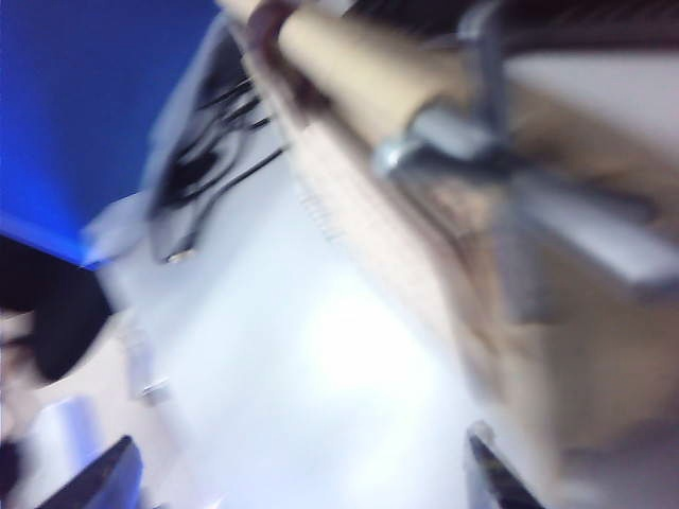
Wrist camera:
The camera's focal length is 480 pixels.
[request] How far past the fingertips, in the pointing direction, is the rod at x=468, y=127?
[reply] 2.6 centimetres
[request] Figure out if the end effector must move up or down in its own image frame to point at the rod at x=468, y=127.
[reply] Up
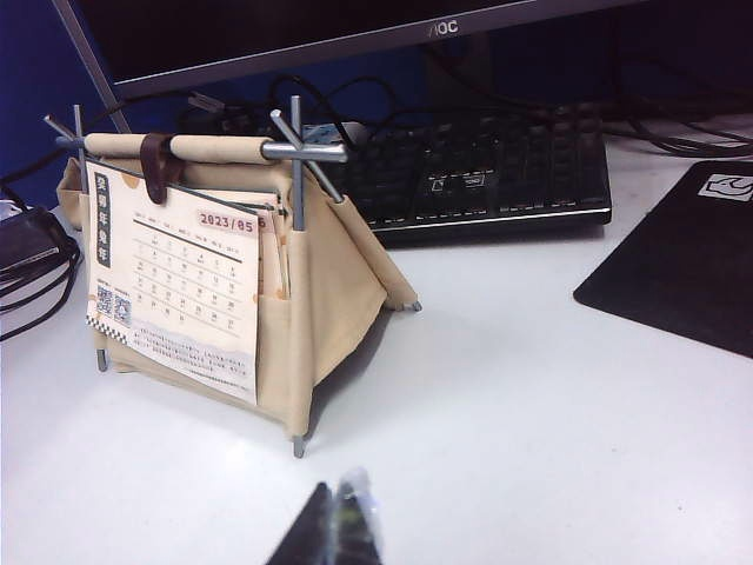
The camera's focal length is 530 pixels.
[request] How far past the fingertips, in the pointing direction, is the black keyboard at x=482, y=165?
[reply] 35.2 centimetres
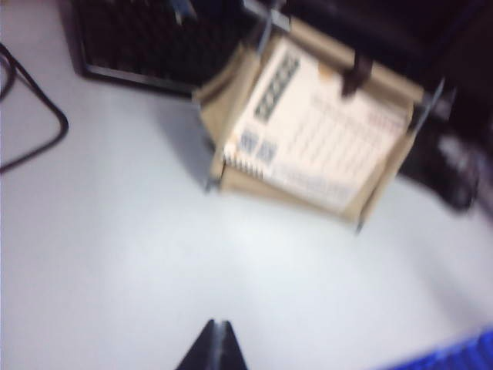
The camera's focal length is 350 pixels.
[request] How far past the fingertips, in the pointing direction, is the calendar at x=308, y=131?
[reply] 24.3 centimetres
